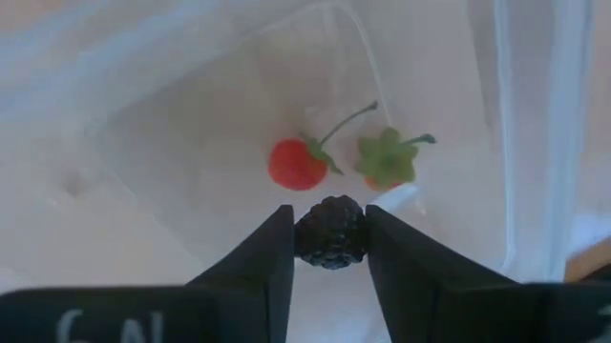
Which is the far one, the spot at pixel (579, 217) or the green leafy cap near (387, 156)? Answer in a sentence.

Between the spot at pixel (579, 217) and the green leafy cap near (387, 156), the greater distance from the camera belongs to the spot at pixel (579, 217).

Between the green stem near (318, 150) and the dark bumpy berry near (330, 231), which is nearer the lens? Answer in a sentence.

Measured from the camera, the closer of the dark bumpy berry near (330, 231) and the green stem near (318, 150) is the dark bumpy berry.

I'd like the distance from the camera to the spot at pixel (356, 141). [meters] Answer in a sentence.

Looking through the camera, the spot at pixel (356, 141) is about 0.146 m away.

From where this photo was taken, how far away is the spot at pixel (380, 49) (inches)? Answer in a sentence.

The spot at pixel (380, 49) has a depth from the camera of 5.0 in.

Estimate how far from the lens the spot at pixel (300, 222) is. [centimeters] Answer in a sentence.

In camera coordinates, the spot at pixel (300, 222) has a depth of 10.8 cm.

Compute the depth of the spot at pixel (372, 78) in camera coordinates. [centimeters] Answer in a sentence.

Along the camera's viewing axis, the spot at pixel (372, 78) is 13.3 cm out.

